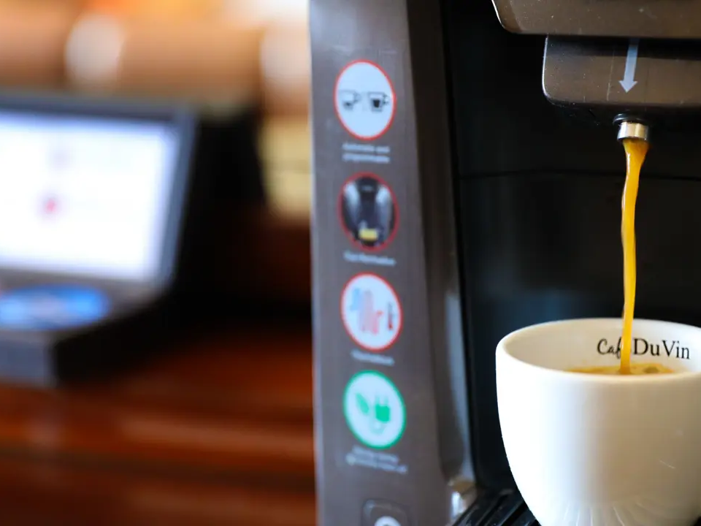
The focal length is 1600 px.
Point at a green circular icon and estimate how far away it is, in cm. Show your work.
Pixel: (374, 409)
Endpoints: (361, 372), (387, 448)
Apparent span = √((387 − 361)² + (448 − 372)²) = 80 px
Physical span ≈ 2.9 cm
Depth = focal length × physical span / apparent span = 1600 × 2.9 / 80 = 58.0 cm
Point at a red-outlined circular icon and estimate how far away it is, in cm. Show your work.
Pixel: (365, 100)
Endpoints: (357, 60), (371, 139)
Apparent span = √((371 − 357)² + (139 − 60)²) = 80 px
Physical span ≈ 2.7 cm
Depth = focal length × physical span / apparent span = 1600 × 2.7 / 80 = 54.0 cm
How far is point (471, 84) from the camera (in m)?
0.552
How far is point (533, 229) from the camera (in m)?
0.559
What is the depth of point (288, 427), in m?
0.817
